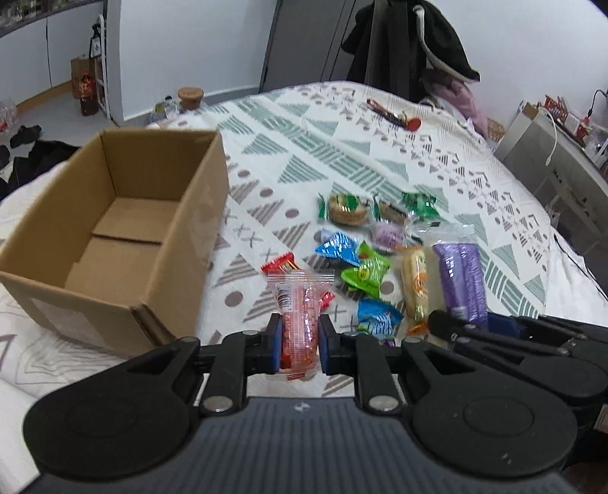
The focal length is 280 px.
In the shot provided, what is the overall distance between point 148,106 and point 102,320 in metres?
1.436

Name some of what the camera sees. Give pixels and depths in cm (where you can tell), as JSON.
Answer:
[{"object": "open brown cardboard box", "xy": [182, 243], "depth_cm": 18.3}, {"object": "bright green packet", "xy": [366, 275], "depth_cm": 26.0}, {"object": "clear-wrapped orange-red snack pack", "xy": [300, 315]}, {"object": "purple pack", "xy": [461, 282], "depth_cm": 17.7}, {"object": "blue foil packet", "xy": [338, 247], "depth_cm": 26.9}, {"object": "red wrapped candy", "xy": [281, 262], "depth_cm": 27.3}]

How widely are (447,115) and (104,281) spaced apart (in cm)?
85.6

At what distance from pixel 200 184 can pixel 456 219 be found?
37.8 centimetres

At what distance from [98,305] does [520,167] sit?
1.320 m

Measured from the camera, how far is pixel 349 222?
32.9cm

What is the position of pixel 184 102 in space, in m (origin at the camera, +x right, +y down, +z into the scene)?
(-0.573, -0.738, 1.162)

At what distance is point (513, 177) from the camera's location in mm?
584

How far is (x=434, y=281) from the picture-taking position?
0.621 ft

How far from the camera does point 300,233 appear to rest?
317mm

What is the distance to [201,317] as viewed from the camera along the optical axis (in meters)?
0.235

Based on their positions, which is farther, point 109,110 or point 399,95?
point 109,110

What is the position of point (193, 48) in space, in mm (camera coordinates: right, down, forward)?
(-544, -1038, 1084)

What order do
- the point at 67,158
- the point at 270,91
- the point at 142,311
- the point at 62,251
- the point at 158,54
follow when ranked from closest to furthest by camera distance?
the point at 142,311
the point at 62,251
the point at 67,158
the point at 158,54
the point at 270,91

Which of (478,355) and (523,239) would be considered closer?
(478,355)

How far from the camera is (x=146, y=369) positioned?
7.6cm

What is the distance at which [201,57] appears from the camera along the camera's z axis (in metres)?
1.153

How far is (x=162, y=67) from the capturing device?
1042 mm
